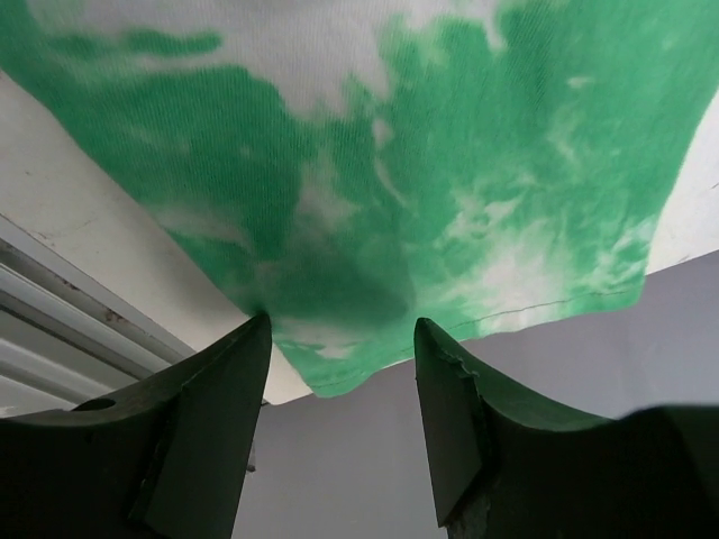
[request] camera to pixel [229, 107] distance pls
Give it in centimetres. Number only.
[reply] 9.4
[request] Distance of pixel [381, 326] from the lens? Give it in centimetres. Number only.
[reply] 17.2
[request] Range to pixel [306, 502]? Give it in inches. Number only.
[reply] 9.7
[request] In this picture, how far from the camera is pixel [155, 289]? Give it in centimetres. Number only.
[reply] 13.4
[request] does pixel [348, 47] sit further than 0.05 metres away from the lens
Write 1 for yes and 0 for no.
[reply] 1
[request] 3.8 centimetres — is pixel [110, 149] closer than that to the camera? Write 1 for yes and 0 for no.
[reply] 0
